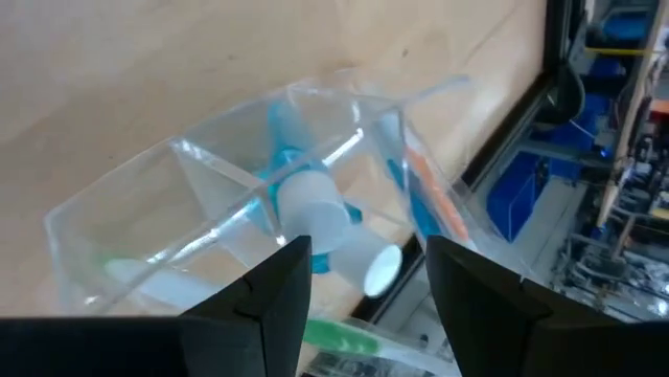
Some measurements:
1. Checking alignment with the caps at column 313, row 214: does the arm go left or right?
Relative to my fingers, the caps at column 313, row 214 is on my left.
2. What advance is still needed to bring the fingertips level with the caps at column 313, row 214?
Only counting the approach direction, the caps at column 313, row 214 is forward of the fingertip plane by 0.007 m.
